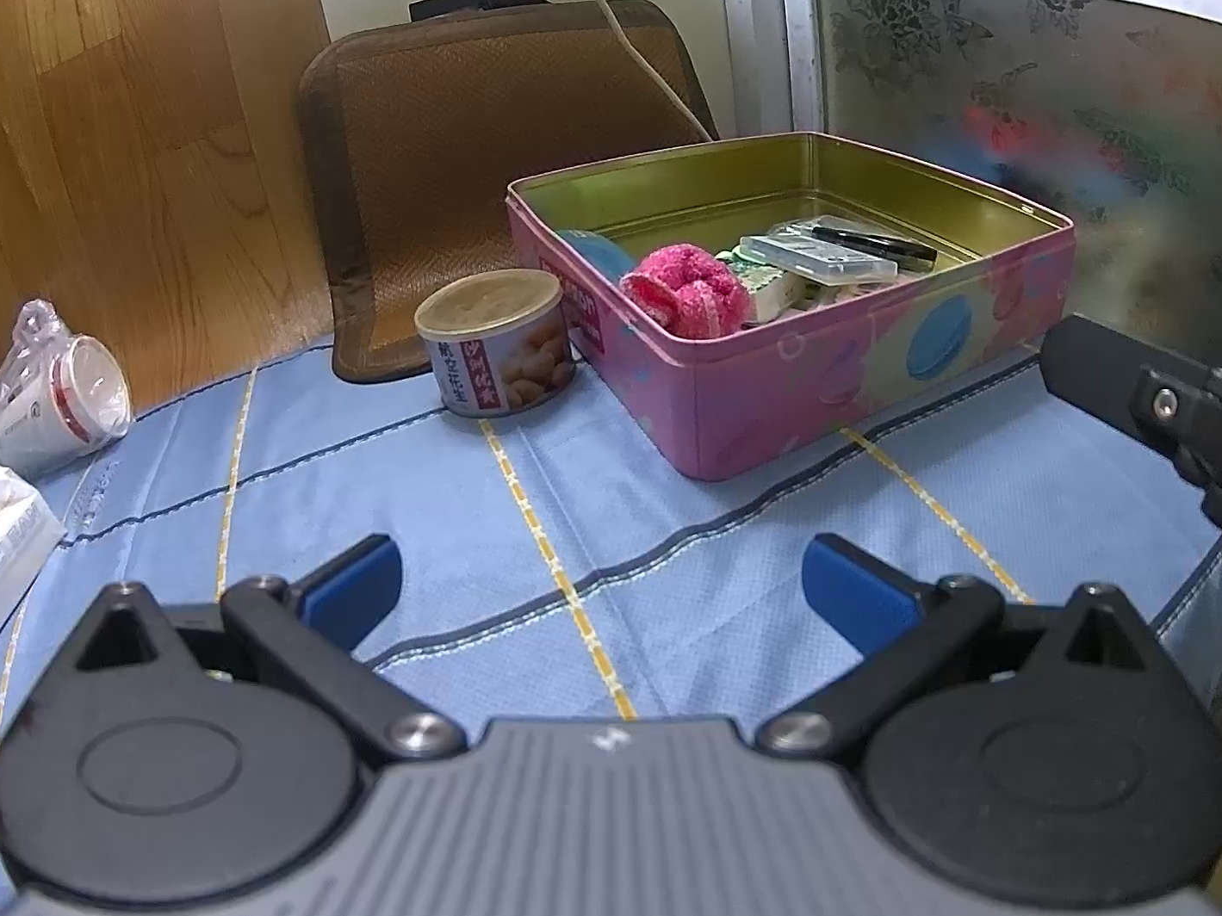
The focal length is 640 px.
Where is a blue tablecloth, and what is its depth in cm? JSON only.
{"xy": [424, 489], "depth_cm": 31.0}
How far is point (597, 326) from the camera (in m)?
0.340
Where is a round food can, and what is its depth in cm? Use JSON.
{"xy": [497, 343], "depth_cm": 33.3}
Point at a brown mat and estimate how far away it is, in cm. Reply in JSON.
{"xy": [493, 161], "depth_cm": 53.1}
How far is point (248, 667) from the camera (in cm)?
8.1
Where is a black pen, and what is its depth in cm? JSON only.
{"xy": [870, 241], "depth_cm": 38.0}
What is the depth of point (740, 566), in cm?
24.5
